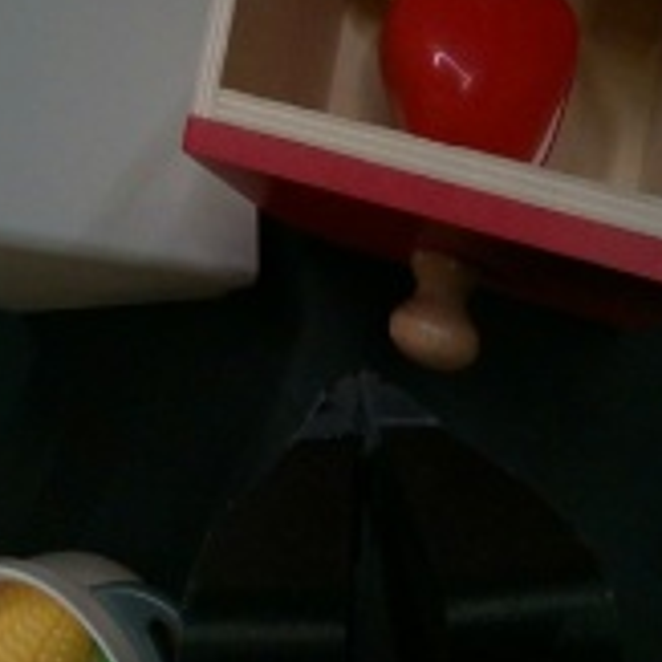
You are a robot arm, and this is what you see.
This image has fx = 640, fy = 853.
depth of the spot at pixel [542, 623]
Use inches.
2.8 in
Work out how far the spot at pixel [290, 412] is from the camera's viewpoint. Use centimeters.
22.7 cm
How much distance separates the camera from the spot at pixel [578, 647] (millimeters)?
71 mm
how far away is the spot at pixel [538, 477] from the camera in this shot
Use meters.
0.207 m
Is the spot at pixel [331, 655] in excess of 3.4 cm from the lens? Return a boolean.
true
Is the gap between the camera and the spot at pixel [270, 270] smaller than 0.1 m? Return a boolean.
false
